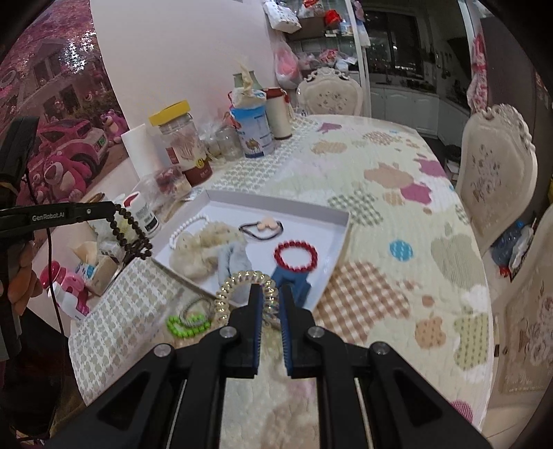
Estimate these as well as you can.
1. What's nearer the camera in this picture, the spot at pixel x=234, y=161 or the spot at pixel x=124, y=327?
The spot at pixel x=124, y=327
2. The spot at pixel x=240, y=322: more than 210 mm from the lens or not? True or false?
False
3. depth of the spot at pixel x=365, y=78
1239 mm
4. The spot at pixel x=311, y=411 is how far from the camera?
167 mm
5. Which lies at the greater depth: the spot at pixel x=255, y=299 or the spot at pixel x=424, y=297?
The spot at pixel x=424, y=297
